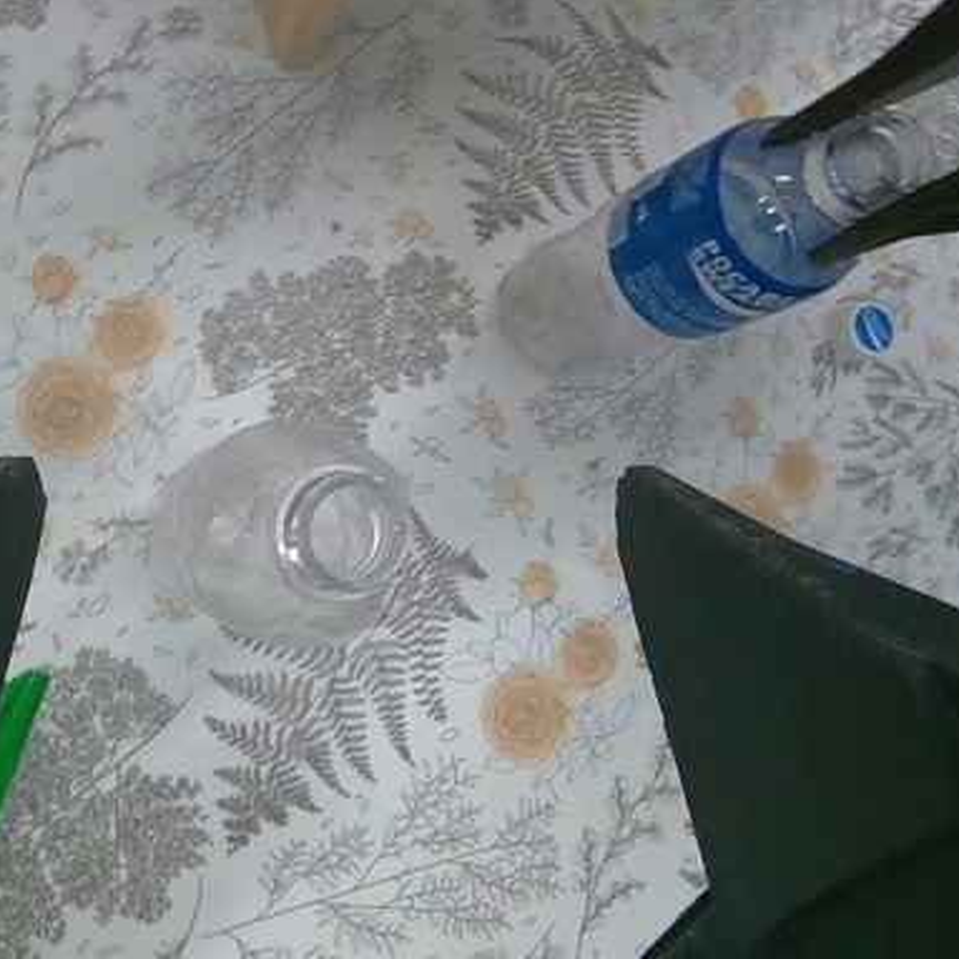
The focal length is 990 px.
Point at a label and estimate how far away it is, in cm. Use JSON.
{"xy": [681, 267], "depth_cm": 32.8}
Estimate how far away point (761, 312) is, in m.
0.330
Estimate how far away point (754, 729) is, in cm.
10.4
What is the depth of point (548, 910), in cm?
41.7
